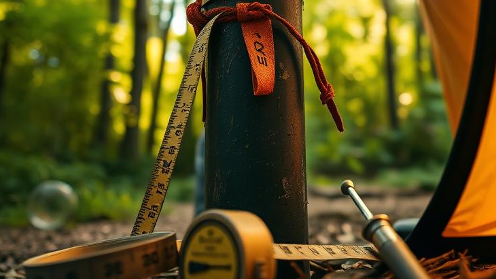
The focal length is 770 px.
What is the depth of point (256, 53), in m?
0.540
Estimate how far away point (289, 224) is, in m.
0.538
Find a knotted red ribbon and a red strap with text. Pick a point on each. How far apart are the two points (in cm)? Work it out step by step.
Knotted red ribbon: at (249, 39), depth ≈ 54.2 cm
Red strap with text: at (259, 50), depth ≈ 54.2 cm
Gap across the image ≈ 1.0 cm
Depth gap = 54.2 - 54.2 = 0.0 cm
Straight-line distance = √(gap across the image² + depth gap²) = √(1.0² + 0.0²) = 1.0 cm
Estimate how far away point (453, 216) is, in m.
0.641
